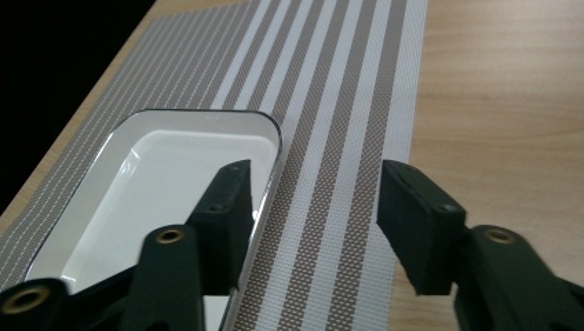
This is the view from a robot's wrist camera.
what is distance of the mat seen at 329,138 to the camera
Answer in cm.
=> Roughly 18.3 centimeters
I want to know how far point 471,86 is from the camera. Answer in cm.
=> Roughly 16.7 centimeters
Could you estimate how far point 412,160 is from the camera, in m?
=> Roughly 0.159 meters
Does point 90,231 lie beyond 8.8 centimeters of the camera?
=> Yes
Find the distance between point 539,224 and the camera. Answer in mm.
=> Roughly 126 millimeters
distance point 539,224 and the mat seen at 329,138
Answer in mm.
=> Roughly 108 millimeters
